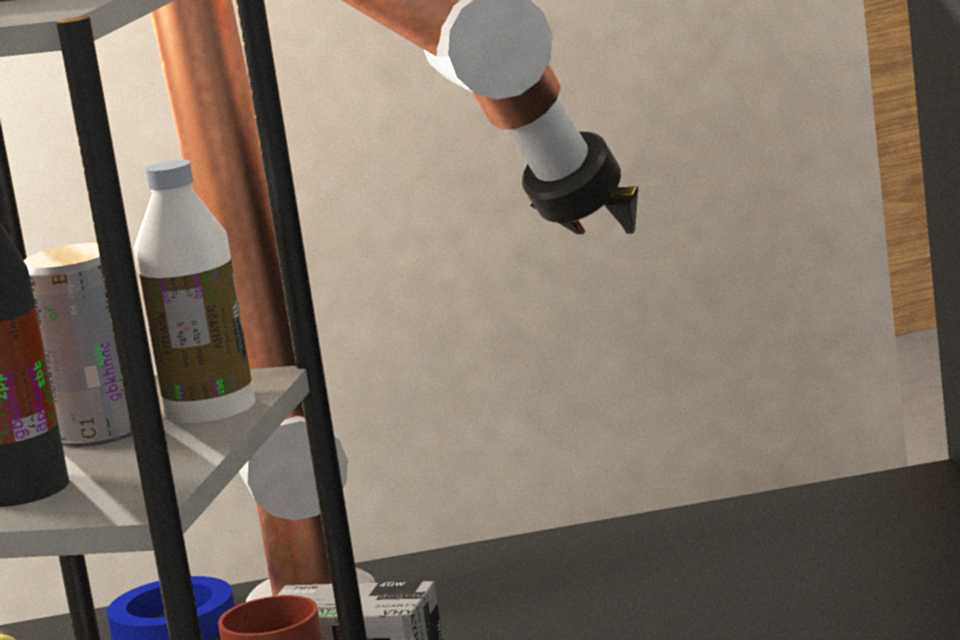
[request] The surface at x=419, y=216 is how far from the camera? Answer in feet.
[reply] 7.8 ft
[request] How much distance separates the camera from the bottle at x=191, y=302? Answer in feet.
[reply] 5.2 ft
[request] Work out how far the surface at x=241, y=606 is from the bottle at x=191, y=302. Answer in feet.
[reply] 1.2 ft
[request] checking depth order, the surface at x=26, y=325 or the surface at x=539, y=113 nearer the camera?
[reply] the surface at x=26, y=325
[request] Which is at a greater distance from the camera, the can at x=79, y=345 or the surface at x=356, y=548?
[reply] the surface at x=356, y=548
[request] Need depth of the surface at x=356, y=605 from the camera. Answer in feet.
[reply] 5.7 ft
